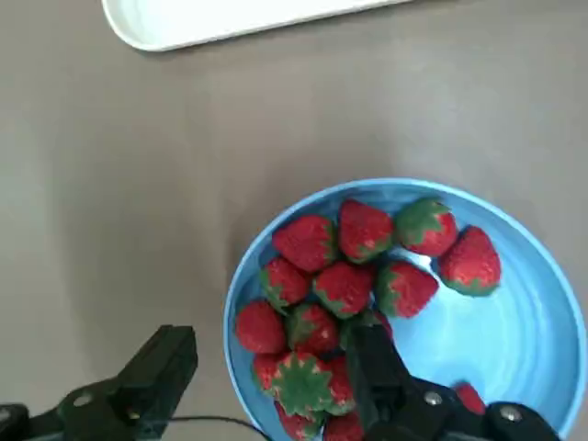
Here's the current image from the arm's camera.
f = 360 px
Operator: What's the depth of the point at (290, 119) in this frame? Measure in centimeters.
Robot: 22.1 cm
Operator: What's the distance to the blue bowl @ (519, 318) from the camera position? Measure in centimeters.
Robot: 20.1 cm
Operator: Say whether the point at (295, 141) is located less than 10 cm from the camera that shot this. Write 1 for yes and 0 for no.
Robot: 0
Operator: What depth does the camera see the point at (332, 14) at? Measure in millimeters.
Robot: 202 mm
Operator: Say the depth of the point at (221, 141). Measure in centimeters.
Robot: 23.3 cm
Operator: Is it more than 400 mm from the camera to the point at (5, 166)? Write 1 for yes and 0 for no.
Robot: 0
